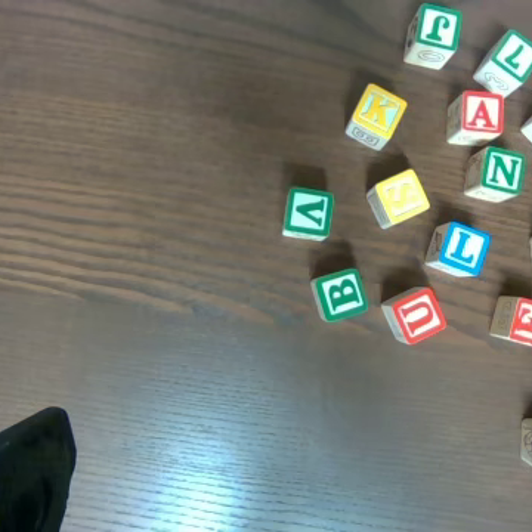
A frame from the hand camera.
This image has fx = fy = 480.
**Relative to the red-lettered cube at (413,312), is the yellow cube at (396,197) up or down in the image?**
up

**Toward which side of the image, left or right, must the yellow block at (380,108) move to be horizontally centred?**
left

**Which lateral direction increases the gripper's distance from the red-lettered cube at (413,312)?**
left

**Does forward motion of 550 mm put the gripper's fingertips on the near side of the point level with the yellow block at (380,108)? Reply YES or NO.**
NO

